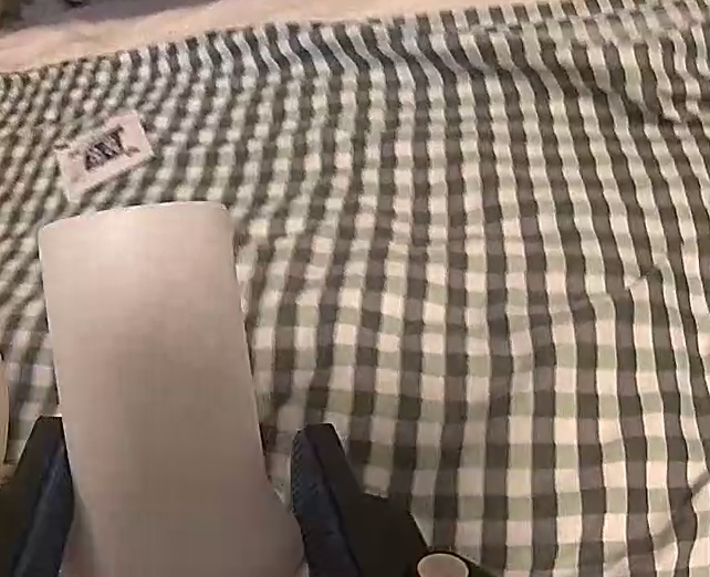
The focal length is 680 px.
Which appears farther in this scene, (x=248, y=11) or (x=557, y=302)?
(x=248, y=11)

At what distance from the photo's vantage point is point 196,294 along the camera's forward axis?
0.325 feet

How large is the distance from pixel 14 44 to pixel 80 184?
0.337m

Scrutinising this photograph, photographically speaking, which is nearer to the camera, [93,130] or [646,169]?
[646,169]

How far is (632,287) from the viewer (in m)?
0.292

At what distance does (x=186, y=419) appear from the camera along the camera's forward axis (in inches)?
3.84

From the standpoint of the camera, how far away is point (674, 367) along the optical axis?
0.856ft

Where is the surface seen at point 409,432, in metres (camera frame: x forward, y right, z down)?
(0.267, 0.023, 0.056)

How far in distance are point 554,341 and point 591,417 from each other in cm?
3.9

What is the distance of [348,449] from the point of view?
26.6cm

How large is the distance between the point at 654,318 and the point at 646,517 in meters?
0.088

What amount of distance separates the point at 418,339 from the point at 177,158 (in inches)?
8.21

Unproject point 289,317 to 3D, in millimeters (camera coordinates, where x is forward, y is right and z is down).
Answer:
(310, -30, 13)

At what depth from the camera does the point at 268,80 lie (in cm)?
45.8

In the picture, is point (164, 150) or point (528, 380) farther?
point (164, 150)

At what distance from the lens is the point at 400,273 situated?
1.050 feet

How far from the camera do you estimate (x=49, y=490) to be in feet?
0.292

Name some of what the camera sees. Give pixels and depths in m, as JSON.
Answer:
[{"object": "white plastic bottle", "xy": [154, 395], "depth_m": 0.096}]
